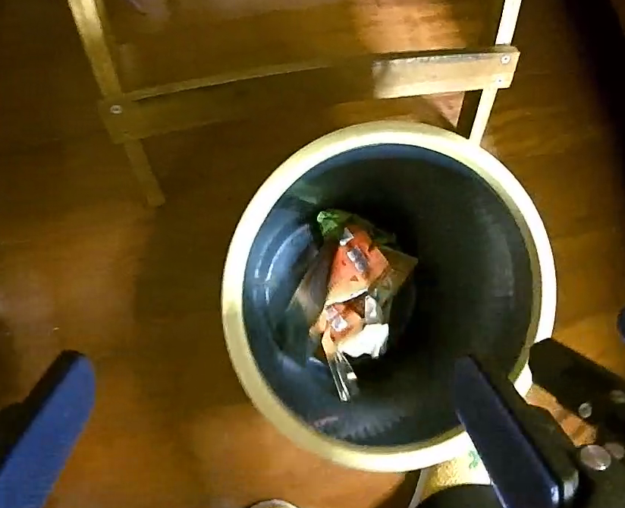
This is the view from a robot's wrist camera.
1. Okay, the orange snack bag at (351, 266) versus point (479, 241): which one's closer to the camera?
The closer one is point (479, 241).
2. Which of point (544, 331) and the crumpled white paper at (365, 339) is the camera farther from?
Probably the crumpled white paper at (365, 339).
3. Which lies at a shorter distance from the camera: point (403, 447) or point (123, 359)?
Point (403, 447) sits closer.
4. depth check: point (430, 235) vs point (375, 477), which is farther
I think point (375, 477).
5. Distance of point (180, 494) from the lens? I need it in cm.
52.4 cm.
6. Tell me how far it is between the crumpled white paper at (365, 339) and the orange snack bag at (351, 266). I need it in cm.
About 7.7 cm.
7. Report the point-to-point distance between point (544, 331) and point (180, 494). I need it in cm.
They're about 46.8 cm apart.
